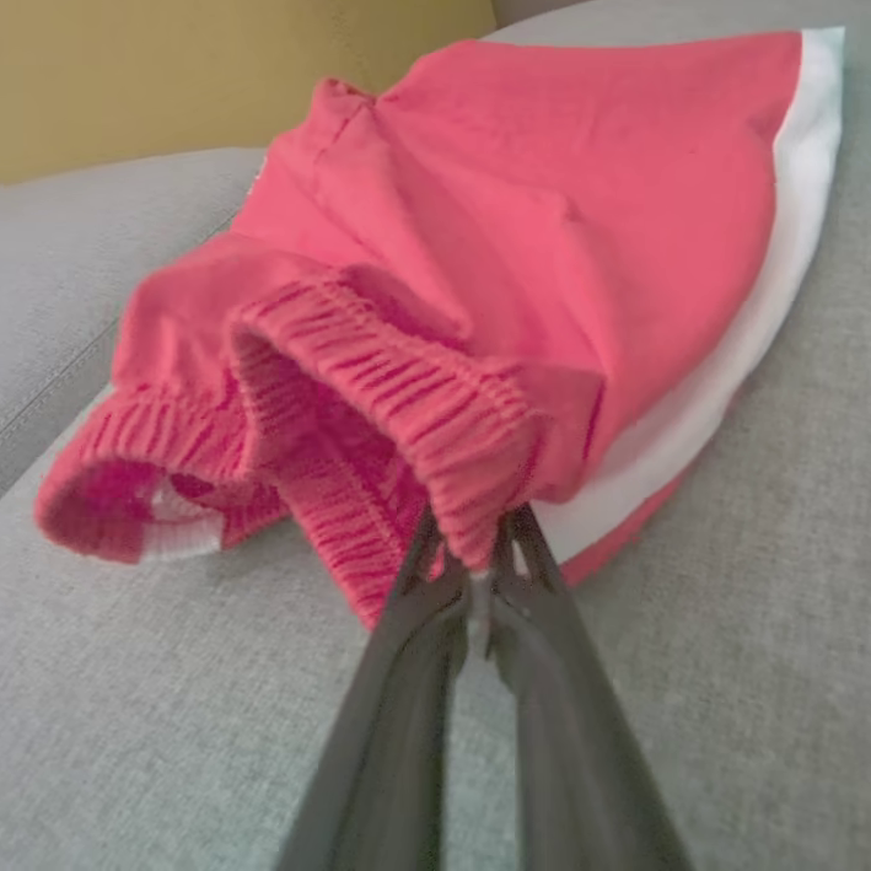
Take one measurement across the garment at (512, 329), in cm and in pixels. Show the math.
Actual size ≈ 16.0 cm
Endpoints: (119, 343), (779, 320)
Apparent size = √((779 - 119)² + (343 - 320)²) = 660 px
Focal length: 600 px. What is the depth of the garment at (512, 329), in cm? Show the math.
Depth = focal length × actual size / apparent size = 600 × 16.0 / 660 = 14.5 cm
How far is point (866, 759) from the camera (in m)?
0.093
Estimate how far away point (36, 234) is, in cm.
53.5
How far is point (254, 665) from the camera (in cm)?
13.7
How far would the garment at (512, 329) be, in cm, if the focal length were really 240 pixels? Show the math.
Depth = focal length × actual size / apparent size = 240 × 16.0 / 660 = 5.8 cm
